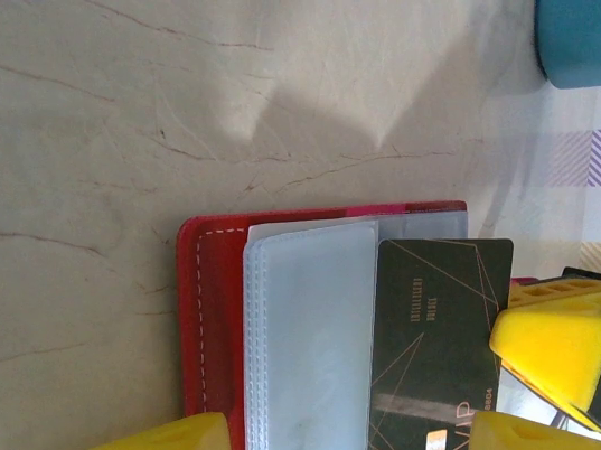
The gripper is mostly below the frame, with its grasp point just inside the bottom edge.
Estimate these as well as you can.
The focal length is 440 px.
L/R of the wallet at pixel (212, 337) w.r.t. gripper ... left
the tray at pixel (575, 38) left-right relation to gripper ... right
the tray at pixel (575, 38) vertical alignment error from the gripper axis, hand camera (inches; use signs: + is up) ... +3.3
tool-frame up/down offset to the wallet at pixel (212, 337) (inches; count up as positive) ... +0.8
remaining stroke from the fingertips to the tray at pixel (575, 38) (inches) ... 10.3
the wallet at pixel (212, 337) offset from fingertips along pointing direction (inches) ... 0.3
